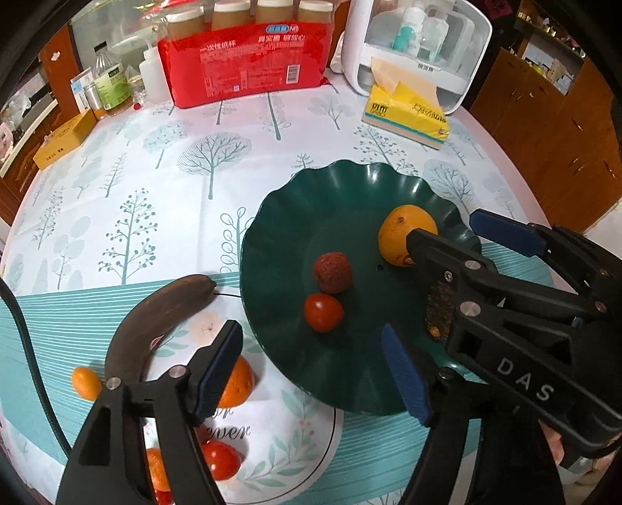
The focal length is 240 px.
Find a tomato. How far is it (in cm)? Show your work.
Location: (322, 309)
Edges: (307, 297), (336, 326)
Size in pixels = sqrt((336 - 307)**2 + (326 - 297)**2) = 41 px
Actual size ~ 3.0 cm
Depth = focal length * actual size / size in pixels = 240 * 3.0 / 41 = 17.6 cm
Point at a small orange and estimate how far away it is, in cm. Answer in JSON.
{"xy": [240, 384], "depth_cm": 14.0}
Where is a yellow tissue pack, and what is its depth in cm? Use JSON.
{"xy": [402, 106], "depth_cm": 27.8}
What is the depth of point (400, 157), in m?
0.29
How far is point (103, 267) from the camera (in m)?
0.19
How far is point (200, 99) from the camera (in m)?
0.31
